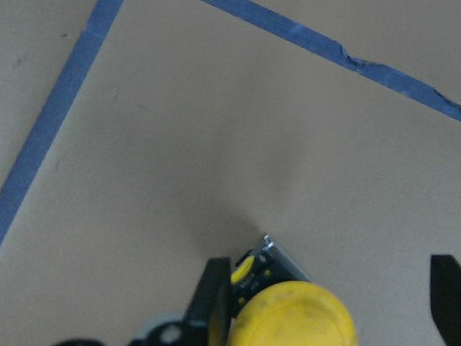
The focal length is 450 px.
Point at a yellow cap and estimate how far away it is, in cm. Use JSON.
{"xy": [292, 314], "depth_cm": 14.2}
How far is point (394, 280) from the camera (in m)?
0.214
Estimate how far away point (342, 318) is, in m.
0.148
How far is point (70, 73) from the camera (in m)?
0.198
